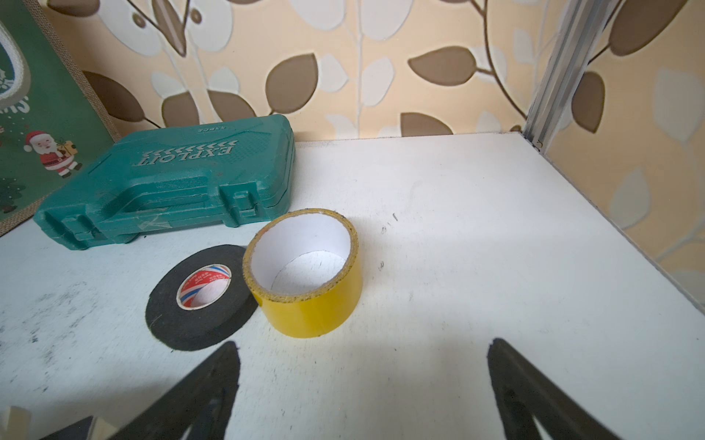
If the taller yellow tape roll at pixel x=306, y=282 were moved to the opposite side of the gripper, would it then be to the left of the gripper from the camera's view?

no

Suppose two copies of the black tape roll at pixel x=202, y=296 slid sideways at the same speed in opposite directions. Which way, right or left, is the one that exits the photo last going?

right

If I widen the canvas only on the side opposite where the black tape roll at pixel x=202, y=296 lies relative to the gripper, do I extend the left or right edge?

right

